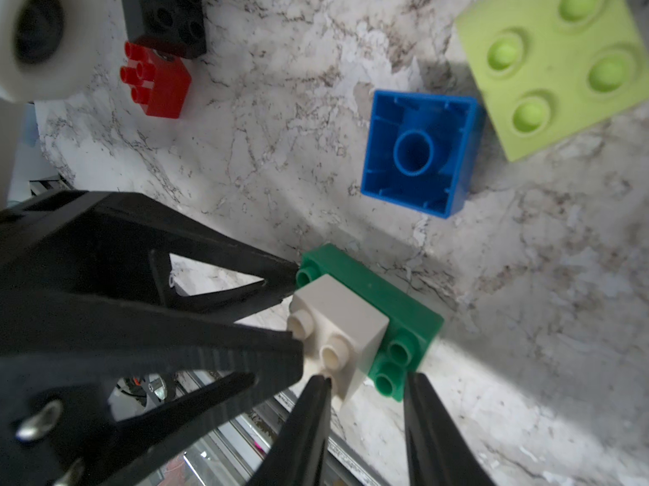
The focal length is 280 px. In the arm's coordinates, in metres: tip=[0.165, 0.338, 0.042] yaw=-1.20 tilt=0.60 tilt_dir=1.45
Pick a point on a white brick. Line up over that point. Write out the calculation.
White brick: at (340, 317)
Where the gripper would land: (362, 393)
Offset right in the picture ≈ -0.009 m
Offset up in the picture ≈ 0.024 m
Picture right, in the arm's axes = (cos(yaw), sin(yaw)) = (cos(-1.20), sin(-1.20)) = (0.362, -0.932)
Picture up, in the arm's axes = (-sin(yaw), cos(yaw)) = (0.932, 0.362)
Move = offset right × picture right + offset up × picture up = -0.009 × (0.362, -0.932) + 0.024 × (0.932, 0.362) = (0.019, 0.017) m
Target = tip + move = (0.165, 0.338) + (0.019, 0.017) = (0.184, 0.355) m
Length of the move = √(0.019² + 0.017²) = 0.025 m
Lined up already (within 0.02 m)? 0.025 ≥ 0.02, so no
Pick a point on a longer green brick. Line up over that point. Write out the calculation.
Longer green brick: at (396, 296)
Where the gripper would land: (362, 393)
Offset right in the picture ≈ -0.001 m
Offset up in the picture ≈ 0.023 m
Picture right, in the arm's axes = (cos(yaw), sin(yaw)) = (cos(-1.20), sin(-1.20)) = (0.362, -0.932)
Picture up, in the arm's axes = (-sin(yaw), cos(yaw)) = (0.932, 0.362)
Move = offset right × picture right + offset up × picture up = -0.001 × (0.362, -0.932) + 0.023 × (0.932, 0.362) = (0.021, 0.009) m
Target = tip + move = (0.165, 0.338) + (0.021, 0.009) = (0.186, 0.347) m
Length of the move = √(0.021² + 0.009²) = 0.023 m
Lined up already (within 0.02 m)? 0.023 ≥ 0.02, so no
